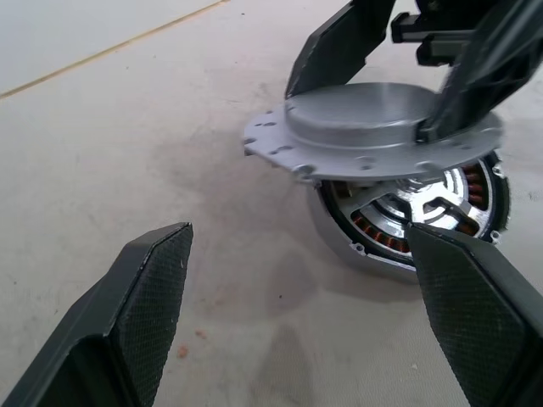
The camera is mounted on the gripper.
Camera-to-scratched silver lid @ (372, 126) range? I need it in centimeters. Leave out the unit.
Answer: 10
distance from camera to pixel (109, 54)? I need it in centimeters. Leave out the unit.
Answer: 30
I want to know how far the rotor @ (428, 208) is from the camera. I need it in centimeters. Leave out the unit.
Answer: 15
Could you estimate how far pixel (318, 326) is from the camera? I need it in centimeters. Leave out the unit.
Answer: 14
Need the closer of pixel (439, 231) and pixel (30, 320) to the camera.
Answer: pixel (439, 231)
How much is the distance from the rotor @ (428, 208) to the scratched silver lid @ (372, 126)? I need it in centimeters. Leave out the unit.
Answer: 6
Judging from the image, how far is pixel (109, 54) from pixel (439, 231)? I need it in centimeters. Leave out the unit.
Answer: 32
Any idea how far pixel (318, 326) is from pixel (368, 313)? I need it in centimeters. Leave out the unit.
Answer: 2
